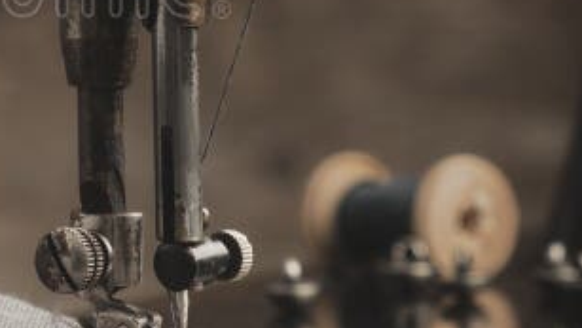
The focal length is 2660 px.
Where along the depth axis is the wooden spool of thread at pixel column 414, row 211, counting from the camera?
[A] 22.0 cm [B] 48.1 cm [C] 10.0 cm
B
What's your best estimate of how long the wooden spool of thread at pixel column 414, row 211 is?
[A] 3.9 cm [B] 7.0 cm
A
